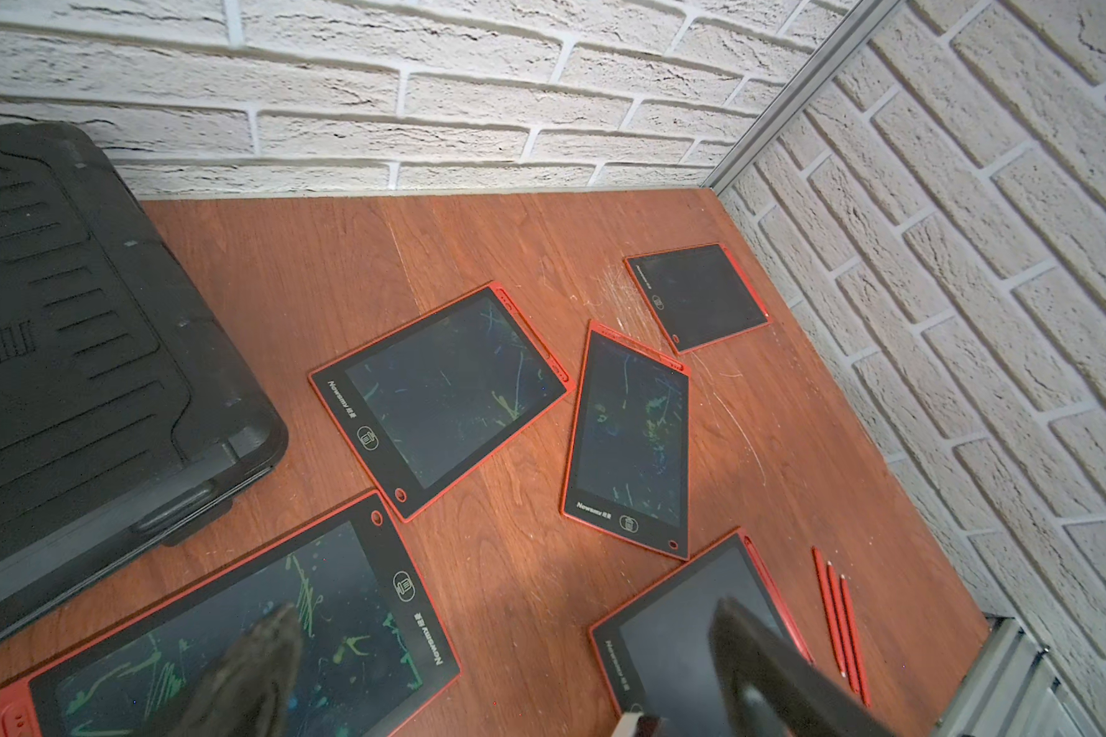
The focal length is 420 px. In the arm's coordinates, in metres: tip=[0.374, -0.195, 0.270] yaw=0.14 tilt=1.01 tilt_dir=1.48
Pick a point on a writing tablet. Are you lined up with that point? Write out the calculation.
Writing tablet: pixel (628, 448)
Spot straight below the gripper: (392, 617)
Error right in the picture ≈ 0.224 m
Error up in the picture ≈ 0.146 m
Picture right, in the arm's axes = (cos(yaw), sin(yaw)) = (cos(0.14), sin(0.14)) = (0.990, 0.140)
Picture up, in the arm's axes = (-sin(yaw), cos(yaw)) = (-0.140, 0.990)
Move = error right × picture right + error up × picture up = 0.224 × (0.990, 0.140) + 0.146 × (-0.140, 0.990) = (0.201, 0.176) m
Target = tip + move = (0.374, -0.195) + (0.201, 0.176) = (0.575, -0.019) m
Distance to move = √(0.201² + 0.176²) = 0.267 m
Lined up (within 0.02 m)? 0.267 ≥ 0.02, so no
